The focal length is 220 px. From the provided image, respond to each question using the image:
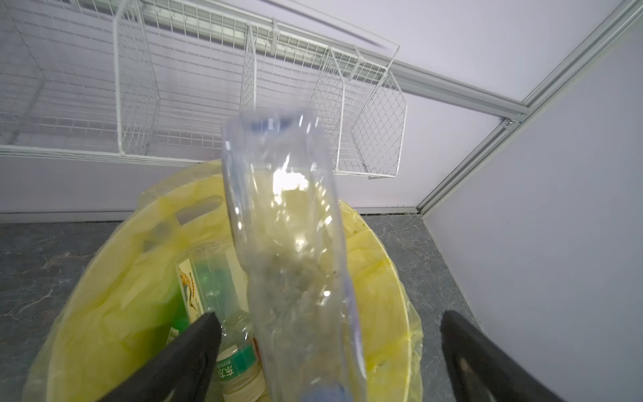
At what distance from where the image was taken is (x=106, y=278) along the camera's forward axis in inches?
6.09

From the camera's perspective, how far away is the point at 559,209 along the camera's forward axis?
1.654 feet

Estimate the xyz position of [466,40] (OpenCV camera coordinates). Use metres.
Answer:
(0.243, -0.256, 0.391)

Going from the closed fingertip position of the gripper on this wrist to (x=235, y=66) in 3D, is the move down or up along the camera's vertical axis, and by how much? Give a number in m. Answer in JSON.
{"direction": "up", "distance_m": 0.233}

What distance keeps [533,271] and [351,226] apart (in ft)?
1.800

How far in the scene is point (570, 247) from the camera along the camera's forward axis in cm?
48.6

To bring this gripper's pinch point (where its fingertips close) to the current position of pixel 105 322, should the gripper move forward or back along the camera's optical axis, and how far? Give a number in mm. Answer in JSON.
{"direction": "forward", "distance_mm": 60}

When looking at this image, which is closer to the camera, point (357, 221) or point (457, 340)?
point (457, 340)

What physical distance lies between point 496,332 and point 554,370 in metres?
0.117

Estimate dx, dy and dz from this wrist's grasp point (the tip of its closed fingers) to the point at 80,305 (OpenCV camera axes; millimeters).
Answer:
(-152, 12, 46)

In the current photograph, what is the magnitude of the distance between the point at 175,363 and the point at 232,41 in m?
0.345

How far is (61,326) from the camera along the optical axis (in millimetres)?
131

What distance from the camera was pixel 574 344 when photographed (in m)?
0.475

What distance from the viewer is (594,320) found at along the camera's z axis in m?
0.452

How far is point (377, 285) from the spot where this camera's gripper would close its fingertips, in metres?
0.184

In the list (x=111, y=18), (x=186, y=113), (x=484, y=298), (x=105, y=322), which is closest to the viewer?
(x=105, y=322)

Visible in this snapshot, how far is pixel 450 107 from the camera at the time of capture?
1.683ft

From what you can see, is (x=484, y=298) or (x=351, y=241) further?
(x=484, y=298)

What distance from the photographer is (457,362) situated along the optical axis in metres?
0.081

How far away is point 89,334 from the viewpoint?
0.456 feet

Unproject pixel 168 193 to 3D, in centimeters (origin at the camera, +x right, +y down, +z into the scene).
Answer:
(-14.2, -0.4, 20.3)

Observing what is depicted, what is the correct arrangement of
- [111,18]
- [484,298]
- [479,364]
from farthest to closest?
[484,298] → [111,18] → [479,364]

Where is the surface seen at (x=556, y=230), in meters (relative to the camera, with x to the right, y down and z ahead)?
(0.519, 0.070, 0.507)

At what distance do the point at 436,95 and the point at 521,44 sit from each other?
0.179 metres

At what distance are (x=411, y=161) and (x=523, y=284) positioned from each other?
39.5 centimetres

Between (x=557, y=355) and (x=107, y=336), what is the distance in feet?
2.559
